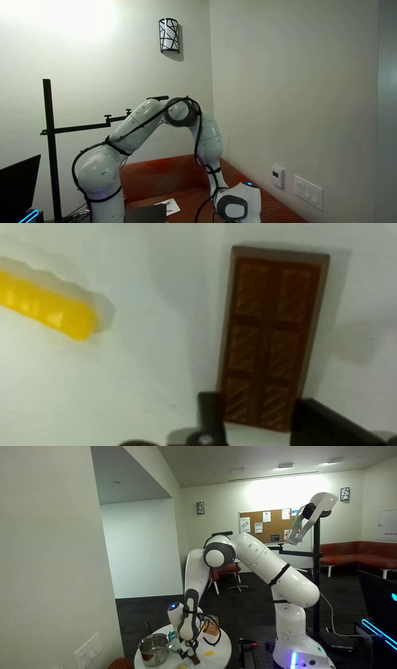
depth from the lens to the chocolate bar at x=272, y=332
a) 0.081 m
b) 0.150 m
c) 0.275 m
b
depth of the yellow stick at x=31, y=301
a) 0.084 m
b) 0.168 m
b
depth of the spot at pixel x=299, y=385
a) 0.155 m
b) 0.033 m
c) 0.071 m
a
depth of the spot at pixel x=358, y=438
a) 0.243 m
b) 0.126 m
b
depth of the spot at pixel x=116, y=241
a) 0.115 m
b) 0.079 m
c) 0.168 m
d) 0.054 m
c
